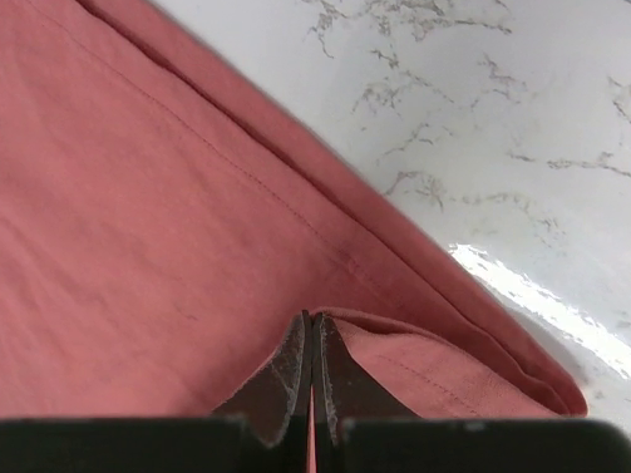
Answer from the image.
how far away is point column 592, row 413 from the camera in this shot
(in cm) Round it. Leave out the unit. 17
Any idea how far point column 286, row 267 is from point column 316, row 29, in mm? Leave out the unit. 90
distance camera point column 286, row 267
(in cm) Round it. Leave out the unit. 20
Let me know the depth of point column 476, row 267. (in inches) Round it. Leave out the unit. 6
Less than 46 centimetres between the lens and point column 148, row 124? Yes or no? yes
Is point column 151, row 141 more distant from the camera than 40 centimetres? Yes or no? no
